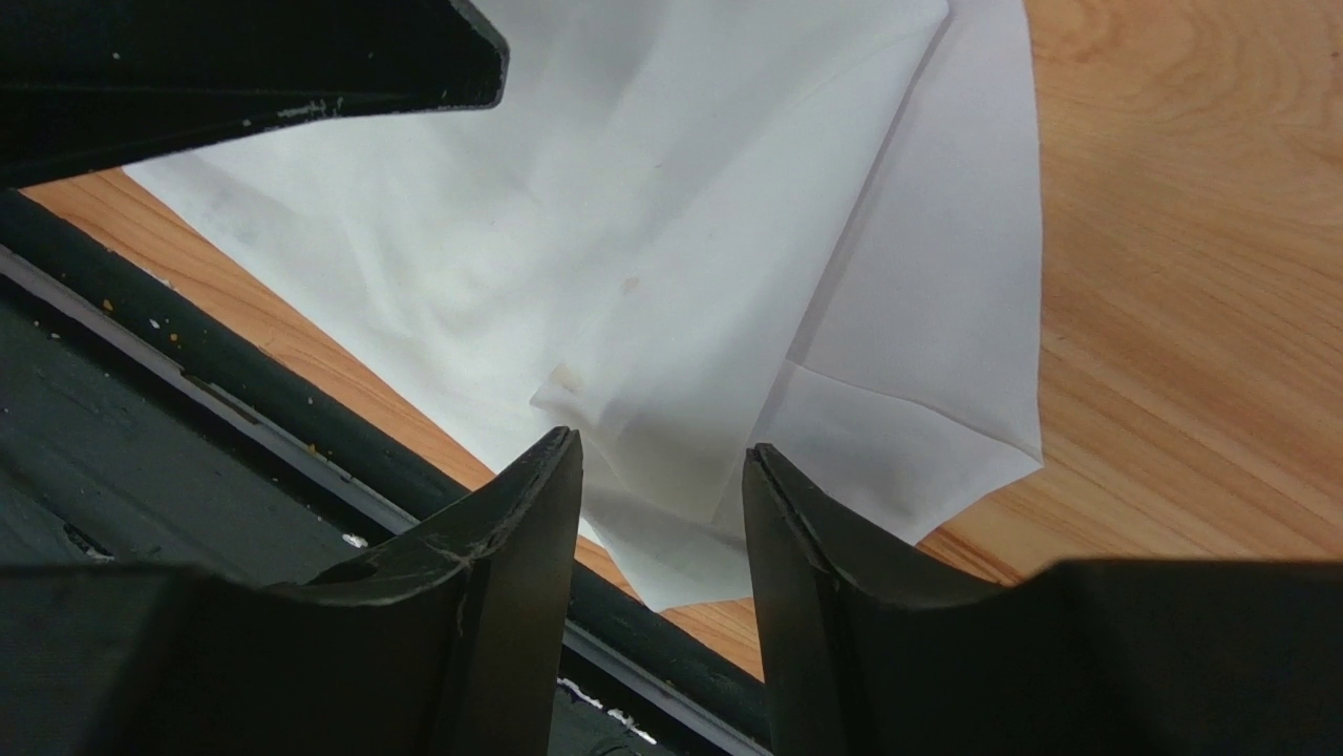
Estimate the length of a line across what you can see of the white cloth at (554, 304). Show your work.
Actual size ≈ 18.4 cm
Opposite edges: (293, 304), (1038, 304)
Apparent size = 1038 − 293 = 745 px
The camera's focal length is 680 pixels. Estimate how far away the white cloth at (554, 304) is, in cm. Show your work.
Depth = focal length × actual size / apparent size = 680 × 18.4 / 745 = 16.8 cm
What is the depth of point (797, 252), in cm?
14.8
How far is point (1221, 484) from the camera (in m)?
0.143
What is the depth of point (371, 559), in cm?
8.2
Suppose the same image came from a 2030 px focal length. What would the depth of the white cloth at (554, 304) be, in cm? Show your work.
Depth = focal length × actual size / apparent size = 2030 × 18.4 / 745 = 50.1 cm
